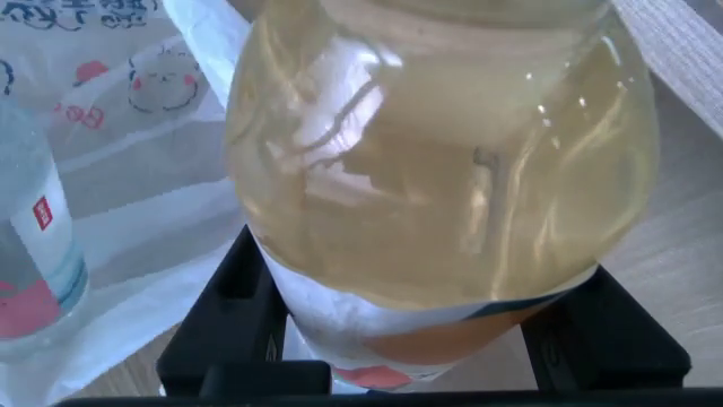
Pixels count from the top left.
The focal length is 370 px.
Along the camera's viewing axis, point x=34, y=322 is 17.4 cm out.
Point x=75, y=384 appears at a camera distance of 19.2 cm.
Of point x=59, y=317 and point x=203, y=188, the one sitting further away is point x=203, y=188.
